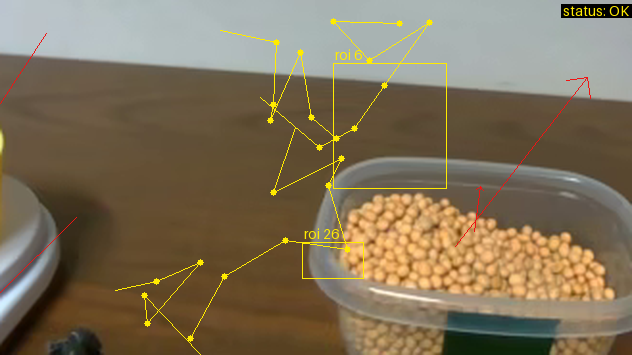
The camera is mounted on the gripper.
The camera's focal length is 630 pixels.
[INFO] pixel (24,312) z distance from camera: 0.336 m.
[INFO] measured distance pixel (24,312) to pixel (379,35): 0.377 m.
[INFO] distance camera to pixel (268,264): 0.382 m.
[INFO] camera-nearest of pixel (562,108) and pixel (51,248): Pixel (51,248).
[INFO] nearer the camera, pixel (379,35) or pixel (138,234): Pixel (138,234).
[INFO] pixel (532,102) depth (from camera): 0.561 m.
